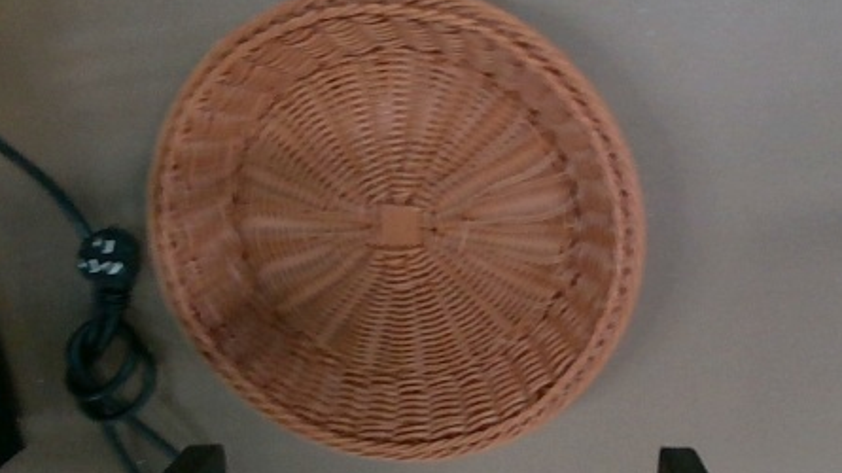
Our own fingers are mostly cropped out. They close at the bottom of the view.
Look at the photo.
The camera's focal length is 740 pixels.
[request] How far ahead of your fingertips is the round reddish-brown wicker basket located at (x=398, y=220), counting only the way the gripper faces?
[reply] 12.2 inches
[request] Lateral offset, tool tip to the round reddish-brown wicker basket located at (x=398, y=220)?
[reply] left by 2.1 inches
